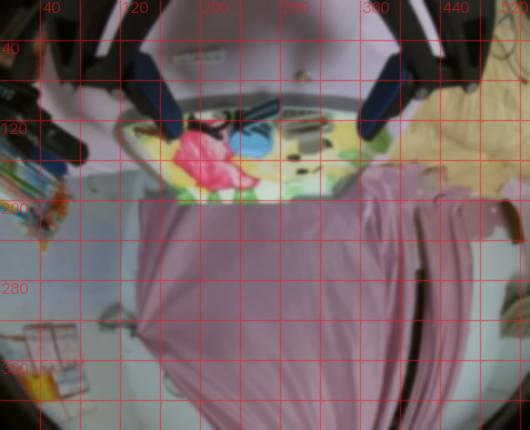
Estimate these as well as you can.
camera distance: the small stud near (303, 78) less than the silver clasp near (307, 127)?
yep
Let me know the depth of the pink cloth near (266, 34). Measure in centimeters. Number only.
13.1
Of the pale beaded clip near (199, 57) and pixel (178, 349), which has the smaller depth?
pale beaded clip near (199, 57)
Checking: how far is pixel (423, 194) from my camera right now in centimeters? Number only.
100.7
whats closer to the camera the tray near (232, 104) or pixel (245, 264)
tray near (232, 104)
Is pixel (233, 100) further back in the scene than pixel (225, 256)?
nope
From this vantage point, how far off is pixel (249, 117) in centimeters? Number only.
18.2
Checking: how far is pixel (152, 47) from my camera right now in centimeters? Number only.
13.1
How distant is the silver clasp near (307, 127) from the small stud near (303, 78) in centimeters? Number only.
6.0
